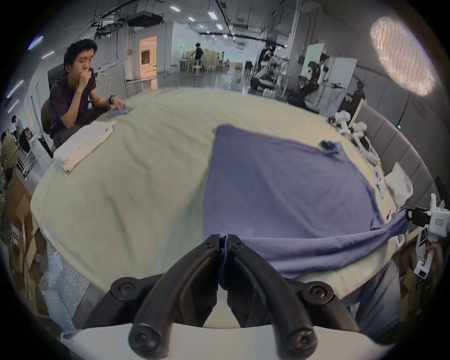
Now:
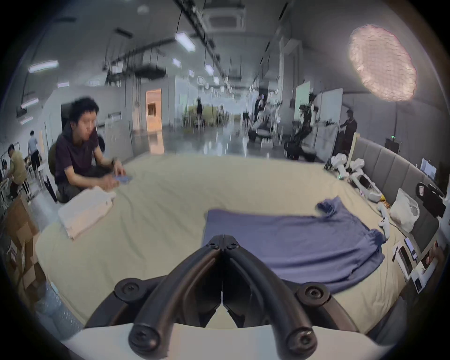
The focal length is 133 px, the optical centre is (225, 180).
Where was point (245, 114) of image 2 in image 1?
[248, 63]
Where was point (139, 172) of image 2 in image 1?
[139, 104]
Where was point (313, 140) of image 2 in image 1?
[317, 100]
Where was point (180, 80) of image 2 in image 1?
[179, 25]
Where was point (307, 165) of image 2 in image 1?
[311, 114]
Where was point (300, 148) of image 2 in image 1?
[303, 102]
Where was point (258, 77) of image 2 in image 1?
[267, 28]
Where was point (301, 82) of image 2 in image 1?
[314, 42]
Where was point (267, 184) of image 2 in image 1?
[272, 116]
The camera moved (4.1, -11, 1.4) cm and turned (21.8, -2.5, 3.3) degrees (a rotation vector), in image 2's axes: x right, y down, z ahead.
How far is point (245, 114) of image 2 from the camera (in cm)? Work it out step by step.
Match in image 1: (248, 63)
Lens distortion: too large to triangulate
Depth by eye: about 621.9 cm
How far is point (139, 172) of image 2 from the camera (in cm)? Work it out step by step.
Match in image 1: (139, 104)
Lens distortion: too large to triangulate
Depth by eye: about 67.3 cm
